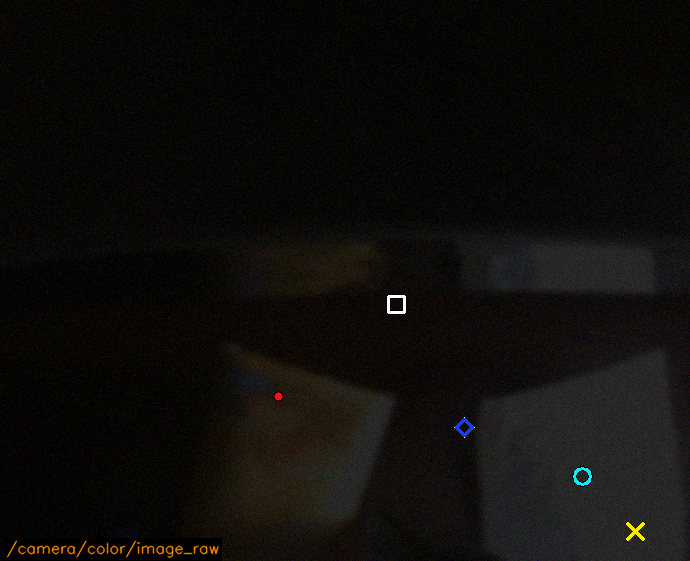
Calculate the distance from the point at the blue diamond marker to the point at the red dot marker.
7.9 cm
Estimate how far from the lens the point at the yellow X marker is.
17.8 cm
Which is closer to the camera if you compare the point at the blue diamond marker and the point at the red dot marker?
the point at the red dot marker
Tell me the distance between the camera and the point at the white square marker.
19.7 cm
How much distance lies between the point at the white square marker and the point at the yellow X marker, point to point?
11.8 cm
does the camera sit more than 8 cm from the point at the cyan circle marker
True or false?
true
